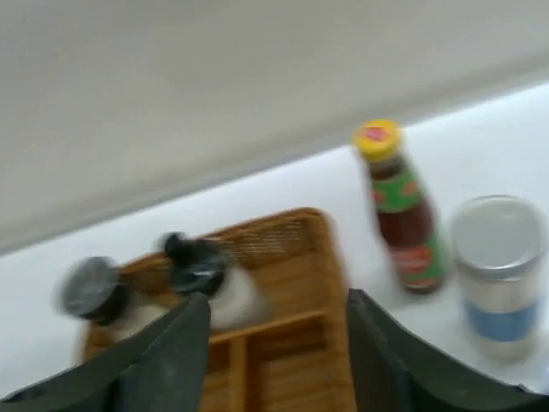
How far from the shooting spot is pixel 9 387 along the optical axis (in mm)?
599

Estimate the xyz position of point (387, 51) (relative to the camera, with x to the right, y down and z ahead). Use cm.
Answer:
(13.1, -17.8, 56.1)

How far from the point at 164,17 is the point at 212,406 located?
1.346 ft

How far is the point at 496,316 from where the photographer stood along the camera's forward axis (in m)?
0.320

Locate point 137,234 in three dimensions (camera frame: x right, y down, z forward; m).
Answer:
(-0.194, 0.041, 0.685)

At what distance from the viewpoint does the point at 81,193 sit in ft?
2.474

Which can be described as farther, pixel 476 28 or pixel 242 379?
pixel 476 28

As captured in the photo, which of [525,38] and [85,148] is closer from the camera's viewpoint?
[525,38]

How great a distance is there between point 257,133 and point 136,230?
0.222m

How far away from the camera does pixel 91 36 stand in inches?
21.73

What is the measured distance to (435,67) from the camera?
0.575m

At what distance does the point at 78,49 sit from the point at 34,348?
0.383 meters

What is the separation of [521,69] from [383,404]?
0.596 m

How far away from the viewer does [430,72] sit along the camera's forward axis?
0.579 m

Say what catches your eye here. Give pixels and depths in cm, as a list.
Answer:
- dark cap (206, 280): 41.4 cm
- red sauce bottle (401, 207): 35.9 cm
- blue-labelled cylinder (496, 269): 27.8 cm

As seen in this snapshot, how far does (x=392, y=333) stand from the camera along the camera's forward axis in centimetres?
10.1

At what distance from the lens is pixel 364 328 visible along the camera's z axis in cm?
10.7
